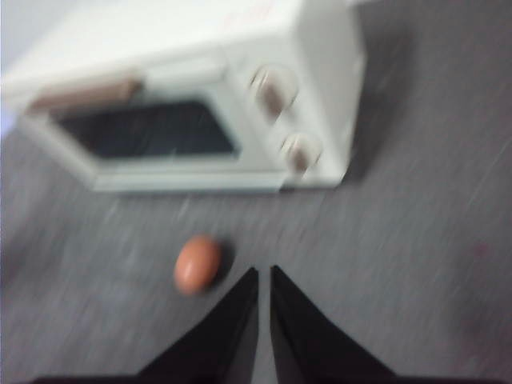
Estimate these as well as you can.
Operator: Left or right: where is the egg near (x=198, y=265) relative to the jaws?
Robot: left
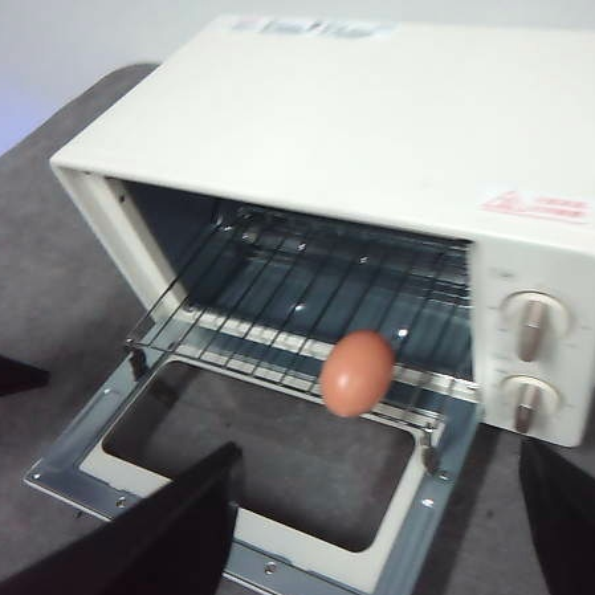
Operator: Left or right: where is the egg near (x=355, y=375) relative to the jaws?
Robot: left
